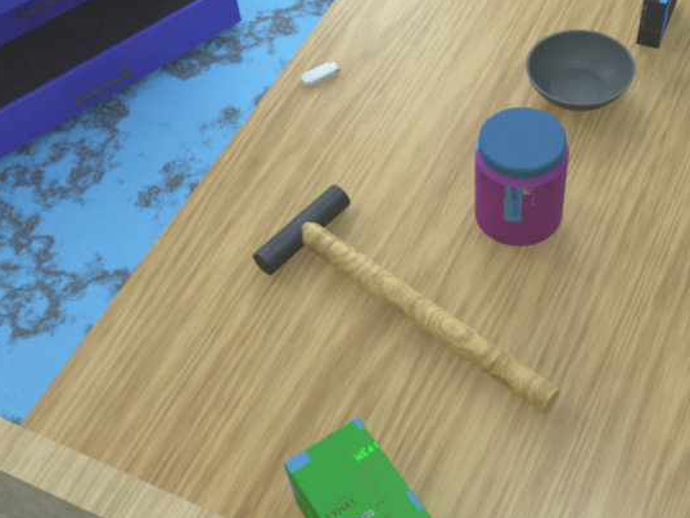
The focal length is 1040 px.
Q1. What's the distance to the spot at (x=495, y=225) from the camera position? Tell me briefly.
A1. About 985 millimeters.

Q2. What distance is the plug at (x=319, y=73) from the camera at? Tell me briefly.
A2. Depth: 1161 millimeters.

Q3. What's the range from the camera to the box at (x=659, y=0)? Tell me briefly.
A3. 1098 millimeters, roughly.

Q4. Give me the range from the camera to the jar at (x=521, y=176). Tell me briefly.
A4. Estimated at 920 millimeters.

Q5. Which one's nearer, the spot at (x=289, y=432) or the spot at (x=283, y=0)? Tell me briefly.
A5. Should be the spot at (x=289, y=432).

